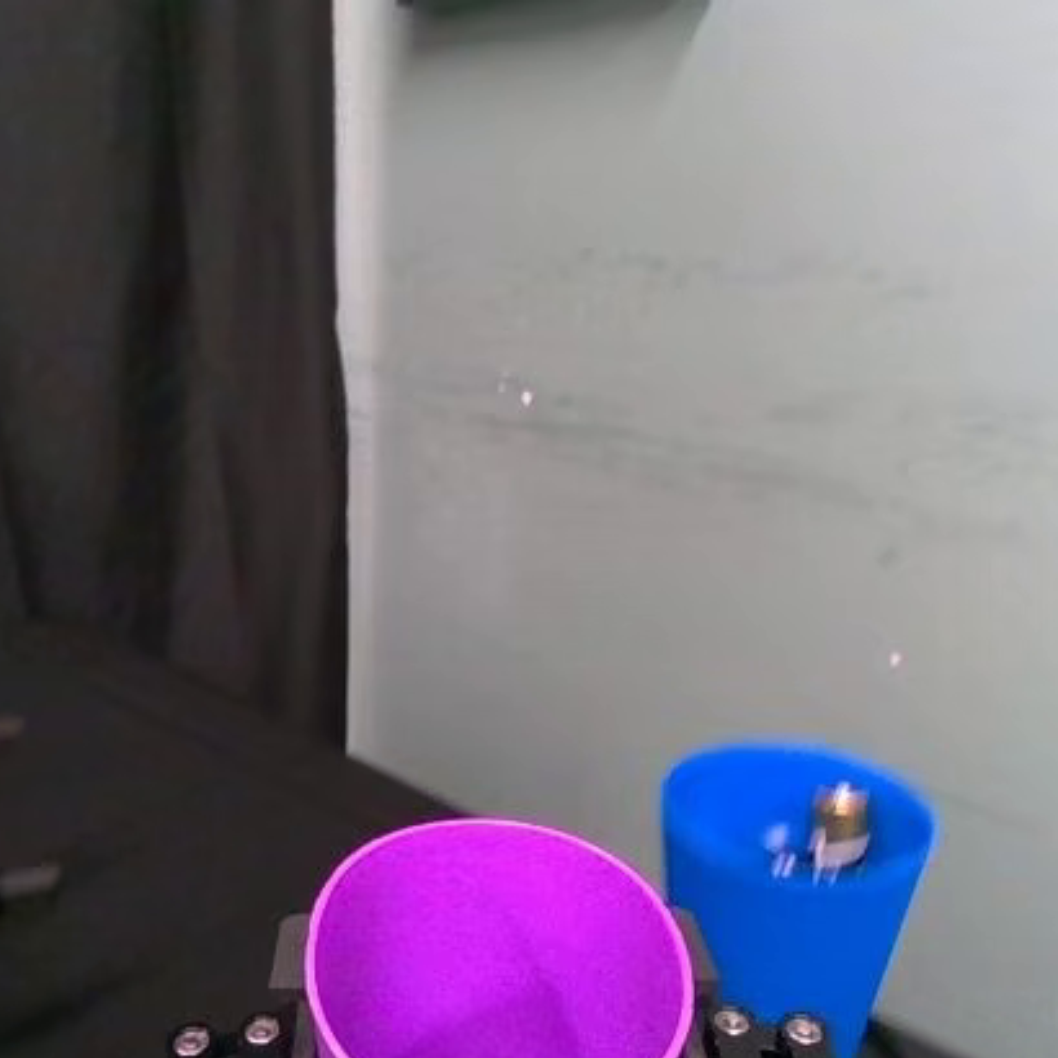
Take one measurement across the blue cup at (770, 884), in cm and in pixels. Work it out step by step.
True size ≈ 5.4 cm
Edges: (664, 845), (899, 932)
Apparent size = √((899 − 664)² + (932 − 845)²) = 251 px
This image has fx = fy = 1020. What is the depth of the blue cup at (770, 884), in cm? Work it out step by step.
Distance = focal length × true size ÷ apparent size = 1020 × 5.4 ÷ 251 = 21.9 cm
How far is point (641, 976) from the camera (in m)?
0.155
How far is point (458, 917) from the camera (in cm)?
16.7
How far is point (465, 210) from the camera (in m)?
0.836
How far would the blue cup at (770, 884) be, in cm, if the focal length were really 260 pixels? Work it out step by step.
Distance = focal length × true size ÷ apparent size = 260 × 5.4 ÷ 251 = 5.6 cm
